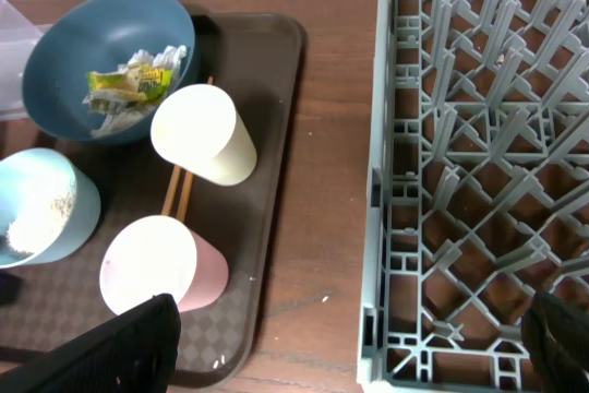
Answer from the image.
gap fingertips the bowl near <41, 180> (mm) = 427
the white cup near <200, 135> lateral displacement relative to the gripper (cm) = 12.4 to the left
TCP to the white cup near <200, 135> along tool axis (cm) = 21.7
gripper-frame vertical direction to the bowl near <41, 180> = down
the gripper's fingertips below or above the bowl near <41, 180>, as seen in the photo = below
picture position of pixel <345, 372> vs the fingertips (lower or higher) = lower
